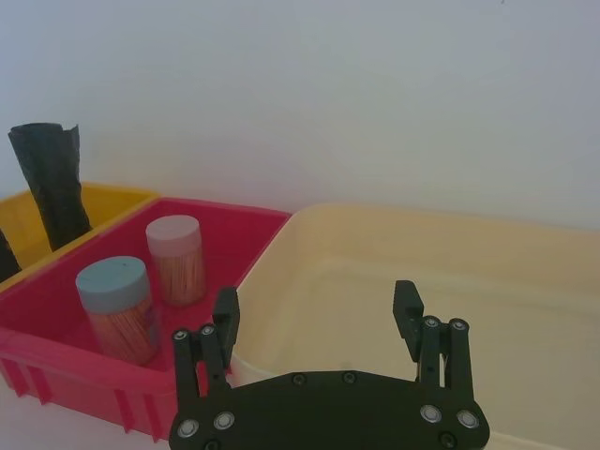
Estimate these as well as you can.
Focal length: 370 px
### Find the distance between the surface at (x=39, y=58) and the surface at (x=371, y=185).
43.4 centimetres

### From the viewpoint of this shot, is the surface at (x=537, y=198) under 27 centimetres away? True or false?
False

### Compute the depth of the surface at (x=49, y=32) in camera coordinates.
43.0 centimetres

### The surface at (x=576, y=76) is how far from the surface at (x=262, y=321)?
33.2 centimetres

